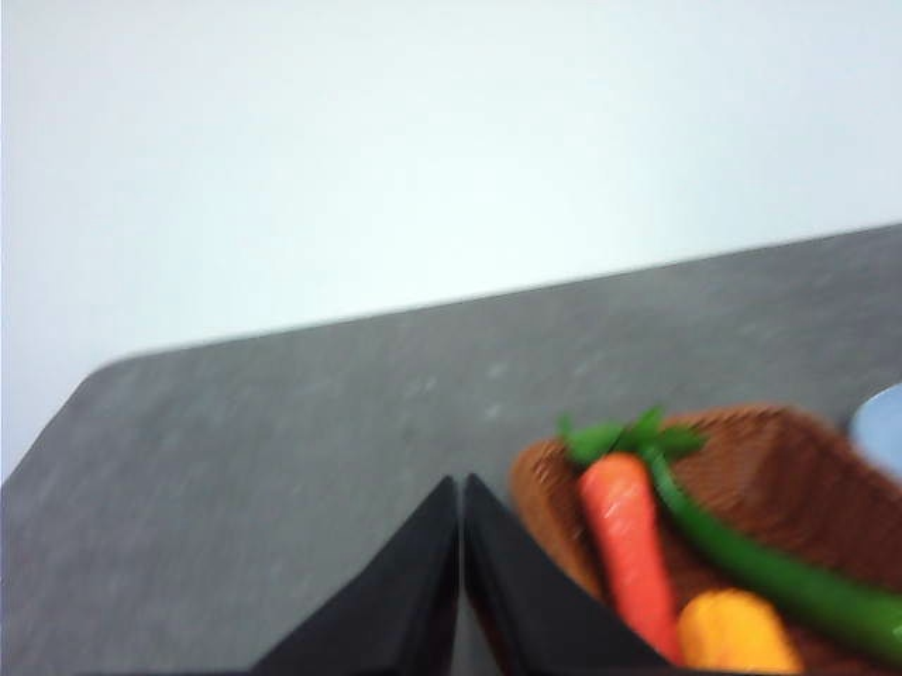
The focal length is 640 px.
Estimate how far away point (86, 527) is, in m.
0.49
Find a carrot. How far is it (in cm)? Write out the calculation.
Position in the image: (615, 489)
Edges: (605, 568), (661, 554)
Apparent size = sqrt((661 - 605)^2 + (568 - 554)^2) = 58 px
Physical size ≈ 3.0 cm
Distance from the camera = focal length * physical size / apparent size = 640 * 3.0 / 58 = 33.1 cm
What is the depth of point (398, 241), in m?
0.77
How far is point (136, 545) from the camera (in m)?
0.46
